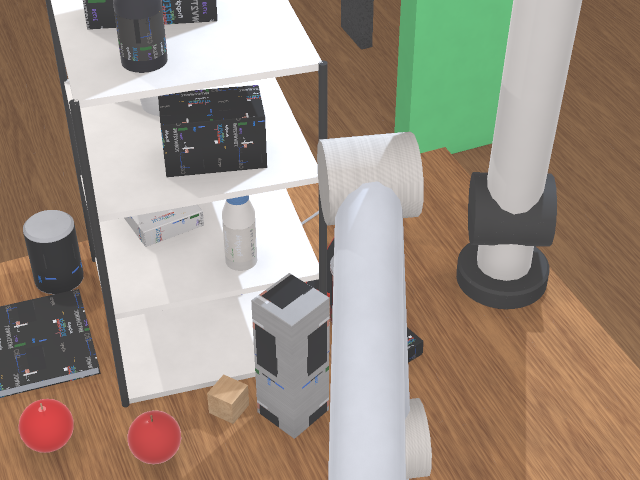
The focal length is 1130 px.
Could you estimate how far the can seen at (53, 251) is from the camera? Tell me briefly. 163 cm or so.
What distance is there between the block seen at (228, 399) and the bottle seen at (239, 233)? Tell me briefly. 22 cm
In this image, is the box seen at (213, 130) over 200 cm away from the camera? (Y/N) N.
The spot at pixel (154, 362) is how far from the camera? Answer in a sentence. The depth is 157 cm.
